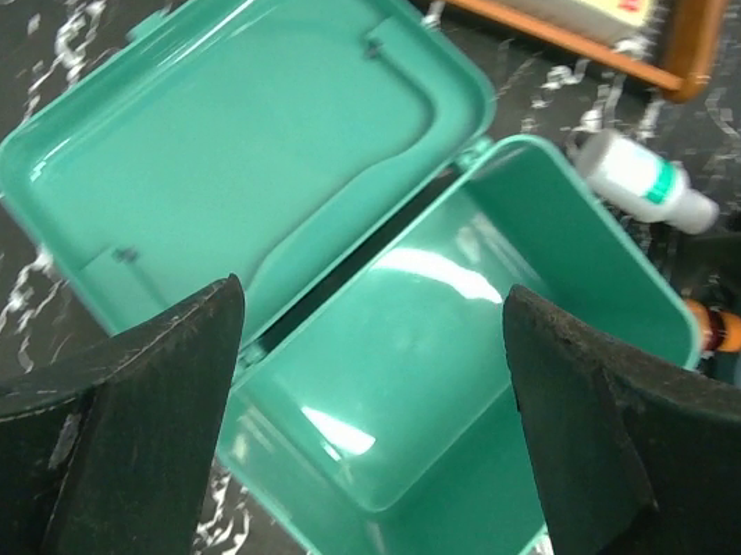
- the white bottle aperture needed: 1.7 in
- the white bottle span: 4.2 in
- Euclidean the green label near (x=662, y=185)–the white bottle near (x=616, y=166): 1.4 in
